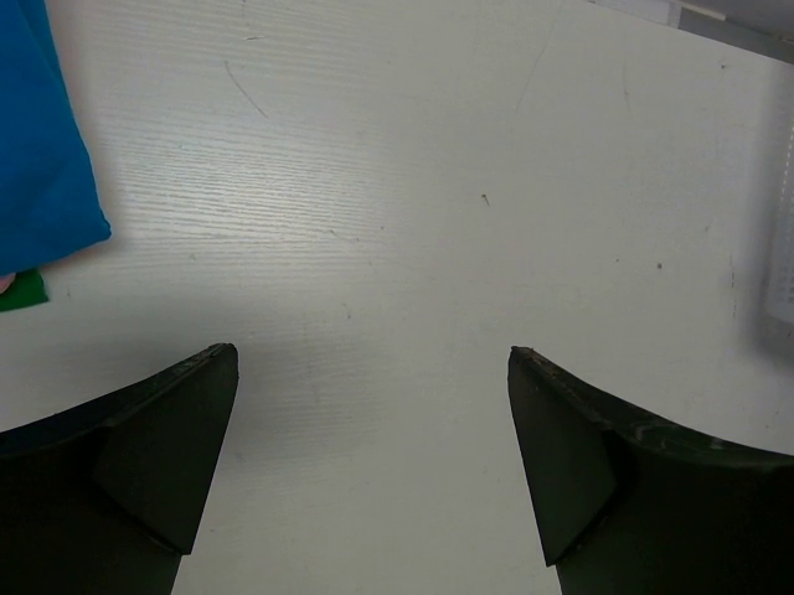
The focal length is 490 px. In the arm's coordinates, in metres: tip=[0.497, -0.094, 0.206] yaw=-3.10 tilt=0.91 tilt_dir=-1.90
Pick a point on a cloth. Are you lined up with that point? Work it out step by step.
Cloth: pixel (51, 211)
Going straight down, the gripper lands at: (261, 313)
Offset right in the image ~ -0.104 m
Offset up in the image ~ 0.053 m
Image right, in the arm's axes = (cos(yaw), sin(yaw)) = (cos(-3.10), sin(-3.10)) = (-0.999, -0.042)
Image up, in the arm's axes = (-sin(yaw), cos(yaw)) = (0.042, -0.999)
Move = offset right * image right + offset up * image up = -0.104 * (-0.999, -0.042) + 0.053 * (0.042, -0.999) = (0.106, -0.049) m
Target = tip + move = (0.497, -0.094) + (0.106, -0.049) = (0.603, -0.143) m
Length of the move = sqrt(0.106**2 + (-0.049)**2) = 0.117 m
Lined up (within 0.02 m)? 0.117 >= 0.02, so no
